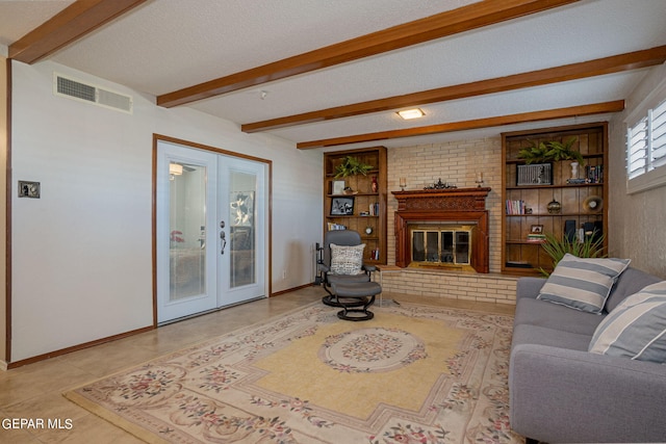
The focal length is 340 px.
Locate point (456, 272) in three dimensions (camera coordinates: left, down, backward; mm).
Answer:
(-1882, 778, -5176)

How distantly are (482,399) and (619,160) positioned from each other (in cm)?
343

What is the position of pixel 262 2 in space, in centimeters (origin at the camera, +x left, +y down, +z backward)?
(43, -133, -206)

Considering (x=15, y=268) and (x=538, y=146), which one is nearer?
(x=15, y=268)

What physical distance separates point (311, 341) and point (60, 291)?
7.21 feet

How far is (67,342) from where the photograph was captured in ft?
9.59

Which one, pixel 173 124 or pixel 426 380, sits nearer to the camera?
pixel 426 380

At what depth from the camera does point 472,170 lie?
5379mm

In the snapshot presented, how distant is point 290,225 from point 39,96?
11.3 ft

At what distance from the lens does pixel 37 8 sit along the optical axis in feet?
6.98

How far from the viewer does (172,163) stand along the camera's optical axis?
151 inches

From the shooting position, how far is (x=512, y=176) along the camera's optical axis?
517cm

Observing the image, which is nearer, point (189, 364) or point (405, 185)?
point (189, 364)

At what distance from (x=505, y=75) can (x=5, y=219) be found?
428cm

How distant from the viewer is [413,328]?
11.7ft

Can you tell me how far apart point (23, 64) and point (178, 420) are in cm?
293

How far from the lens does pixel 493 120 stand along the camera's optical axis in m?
4.30

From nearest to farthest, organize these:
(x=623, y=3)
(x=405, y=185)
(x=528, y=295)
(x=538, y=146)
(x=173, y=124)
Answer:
(x=623, y=3) < (x=528, y=295) < (x=173, y=124) < (x=538, y=146) < (x=405, y=185)

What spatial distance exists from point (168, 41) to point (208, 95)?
2.71 ft

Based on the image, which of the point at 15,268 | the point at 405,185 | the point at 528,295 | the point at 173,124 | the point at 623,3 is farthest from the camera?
the point at 405,185

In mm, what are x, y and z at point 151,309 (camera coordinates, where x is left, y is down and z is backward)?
(1915, 922, -3576)

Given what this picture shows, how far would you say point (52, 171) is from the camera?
2832 millimetres

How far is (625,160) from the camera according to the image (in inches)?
141
